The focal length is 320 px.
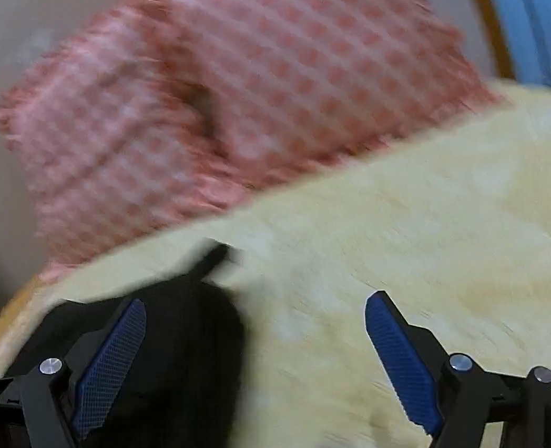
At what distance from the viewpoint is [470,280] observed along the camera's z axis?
17.8cm

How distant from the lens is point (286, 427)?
150 mm

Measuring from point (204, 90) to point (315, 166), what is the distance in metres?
0.268

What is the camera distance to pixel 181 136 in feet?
1.681

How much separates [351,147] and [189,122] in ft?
0.926

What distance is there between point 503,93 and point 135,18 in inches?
24.89

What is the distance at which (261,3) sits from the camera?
0.386m

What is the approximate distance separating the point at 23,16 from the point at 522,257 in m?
0.941

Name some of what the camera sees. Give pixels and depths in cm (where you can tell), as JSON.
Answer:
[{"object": "black pants", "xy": [173, 373]}, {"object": "yellow bed", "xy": [492, 248], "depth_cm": 18.8}]

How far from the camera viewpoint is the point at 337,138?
0.431 m

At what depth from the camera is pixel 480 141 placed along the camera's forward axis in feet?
1.021

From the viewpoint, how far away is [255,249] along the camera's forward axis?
13.23 inches

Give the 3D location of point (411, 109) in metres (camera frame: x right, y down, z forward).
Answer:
(0.188, -0.153, 0.397)

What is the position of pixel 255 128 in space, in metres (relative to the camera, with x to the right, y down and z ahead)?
(-0.029, -0.139, 0.456)

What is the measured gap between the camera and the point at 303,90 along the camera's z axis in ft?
1.343

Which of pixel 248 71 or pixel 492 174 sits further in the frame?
pixel 248 71

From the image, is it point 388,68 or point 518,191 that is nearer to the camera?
point 518,191

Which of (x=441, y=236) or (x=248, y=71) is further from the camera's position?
(x=248, y=71)
